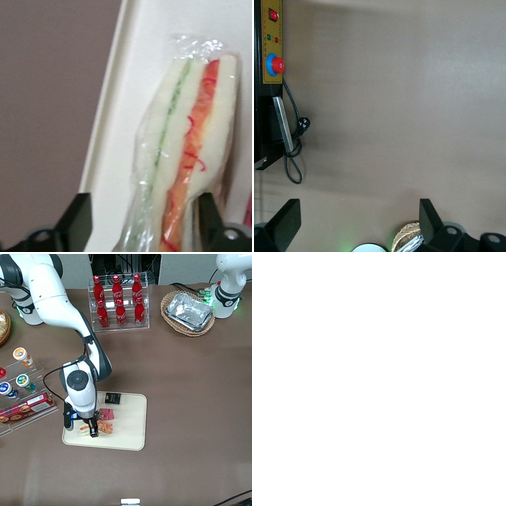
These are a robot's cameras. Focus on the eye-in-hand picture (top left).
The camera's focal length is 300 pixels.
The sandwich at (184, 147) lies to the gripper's right.
